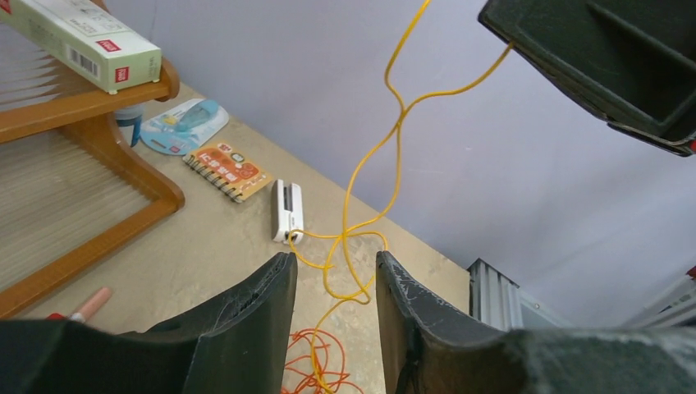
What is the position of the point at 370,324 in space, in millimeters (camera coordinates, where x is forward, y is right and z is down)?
(465, 23, 164)

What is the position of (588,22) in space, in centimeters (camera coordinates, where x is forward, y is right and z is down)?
(13.1, 8.8, -6.7)

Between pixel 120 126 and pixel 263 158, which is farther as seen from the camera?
pixel 263 158

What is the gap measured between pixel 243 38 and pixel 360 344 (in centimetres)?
50.5

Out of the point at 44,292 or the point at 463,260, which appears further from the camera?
the point at 463,260

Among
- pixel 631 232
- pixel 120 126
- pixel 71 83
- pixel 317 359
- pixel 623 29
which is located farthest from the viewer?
pixel 631 232

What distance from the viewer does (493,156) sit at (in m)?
0.57

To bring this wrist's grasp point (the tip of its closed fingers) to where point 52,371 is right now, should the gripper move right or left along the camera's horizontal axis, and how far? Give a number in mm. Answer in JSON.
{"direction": "left", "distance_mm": 19}

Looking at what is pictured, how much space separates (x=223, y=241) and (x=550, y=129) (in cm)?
49.0

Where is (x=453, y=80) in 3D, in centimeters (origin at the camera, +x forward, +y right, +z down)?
(52.5, 15.0, -17.8)

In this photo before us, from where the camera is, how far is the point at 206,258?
1.346ft

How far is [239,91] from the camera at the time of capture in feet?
2.07

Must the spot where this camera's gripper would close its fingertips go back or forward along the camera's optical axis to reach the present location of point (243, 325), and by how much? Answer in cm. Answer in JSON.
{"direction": "back", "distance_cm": 7.3}

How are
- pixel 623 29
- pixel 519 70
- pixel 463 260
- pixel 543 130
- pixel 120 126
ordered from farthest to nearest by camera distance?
pixel 463 260 → pixel 543 130 → pixel 519 70 → pixel 120 126 → pixel 623 29

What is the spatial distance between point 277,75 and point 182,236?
1.052ft

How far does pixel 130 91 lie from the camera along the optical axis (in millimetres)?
303

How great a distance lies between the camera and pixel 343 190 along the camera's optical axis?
2.081ft

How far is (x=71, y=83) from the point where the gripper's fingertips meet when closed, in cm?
29.2

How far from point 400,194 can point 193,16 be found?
0.47 metres

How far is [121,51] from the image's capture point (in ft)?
0.93

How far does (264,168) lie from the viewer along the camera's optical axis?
567mm

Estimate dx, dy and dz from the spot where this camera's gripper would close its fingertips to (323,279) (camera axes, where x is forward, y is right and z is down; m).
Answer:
(0.328, -0.032, 0.082)

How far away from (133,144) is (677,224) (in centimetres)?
80.4

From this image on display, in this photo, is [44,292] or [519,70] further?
[519,70]

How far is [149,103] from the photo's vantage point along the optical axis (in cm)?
53.7

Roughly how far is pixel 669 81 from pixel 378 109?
46.4cm

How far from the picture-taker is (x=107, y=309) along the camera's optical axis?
1.067ft
